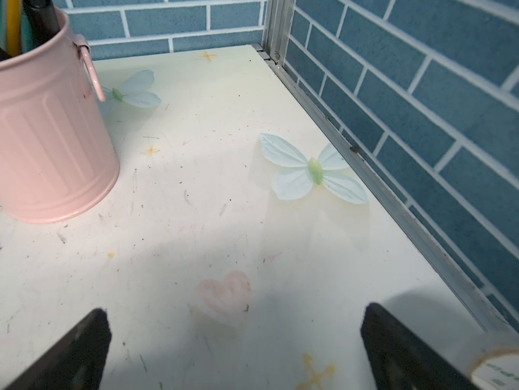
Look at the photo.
I need to move sideways to line up with the tape roll at column 514, row 364, and the move is 144 millimetres right.
Only counting the approach direction, the tape roll at column 514, row 364 is forward of the fingertip plane by 14 millimetres.
In the gripper's frame, the tape roll at column 514, row 364 sits relative to its pointing line, up or down, at 53 millimetres down.
